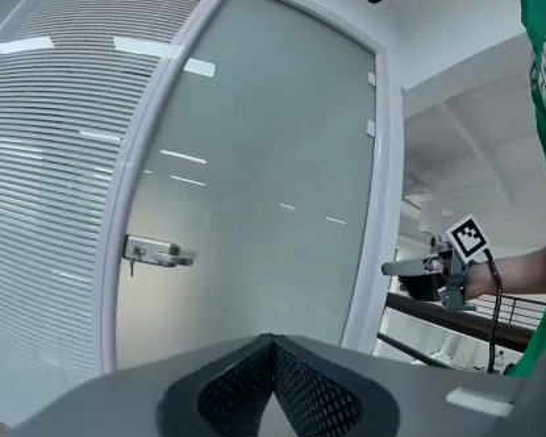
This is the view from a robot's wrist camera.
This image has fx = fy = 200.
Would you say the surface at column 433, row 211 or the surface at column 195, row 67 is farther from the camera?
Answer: the surface at column 433, row 211
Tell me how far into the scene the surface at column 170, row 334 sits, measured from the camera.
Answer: 20.6 inches
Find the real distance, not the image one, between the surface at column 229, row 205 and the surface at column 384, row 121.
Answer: 30.6 inches
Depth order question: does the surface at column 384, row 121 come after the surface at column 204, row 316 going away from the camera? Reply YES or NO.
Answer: YES
